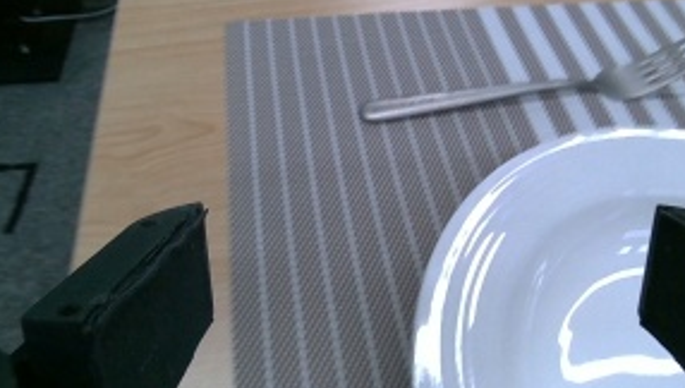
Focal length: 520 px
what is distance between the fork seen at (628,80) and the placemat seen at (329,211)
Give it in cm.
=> 18.8 centimetres
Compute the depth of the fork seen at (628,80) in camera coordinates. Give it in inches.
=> 11.1 inches
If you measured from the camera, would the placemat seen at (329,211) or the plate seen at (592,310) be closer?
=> the plate
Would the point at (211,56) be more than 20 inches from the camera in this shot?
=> no
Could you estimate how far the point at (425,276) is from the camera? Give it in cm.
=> 17.5 centimetres
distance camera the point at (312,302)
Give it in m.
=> 0.209 metres
